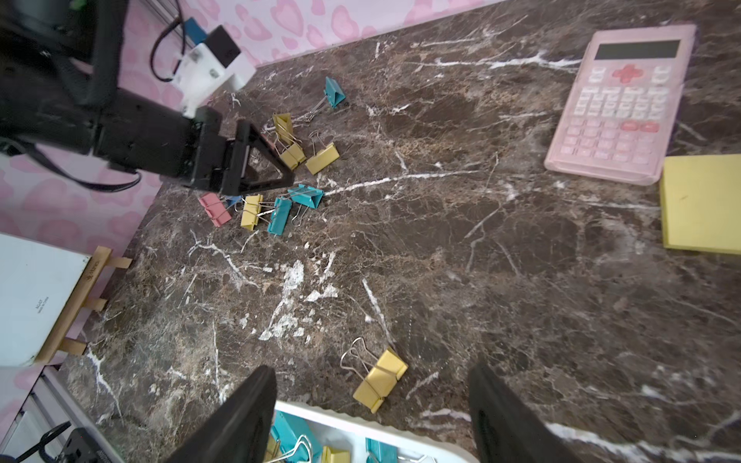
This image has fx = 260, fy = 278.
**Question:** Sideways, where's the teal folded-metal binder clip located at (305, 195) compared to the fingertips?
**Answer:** 3.6 in to the left

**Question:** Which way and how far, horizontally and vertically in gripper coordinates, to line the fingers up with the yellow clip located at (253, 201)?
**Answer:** 7.2 in to the left / 2.1 in down

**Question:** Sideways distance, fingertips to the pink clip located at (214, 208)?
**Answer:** 10.0 in to the left

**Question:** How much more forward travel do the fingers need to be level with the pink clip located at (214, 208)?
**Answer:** 13.1 in

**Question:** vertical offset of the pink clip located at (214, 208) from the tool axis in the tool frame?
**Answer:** 2.7 in down

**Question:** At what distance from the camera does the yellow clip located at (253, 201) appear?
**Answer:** 16.1 in

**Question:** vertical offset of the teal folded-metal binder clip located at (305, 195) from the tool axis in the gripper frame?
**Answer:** 1.3 in down

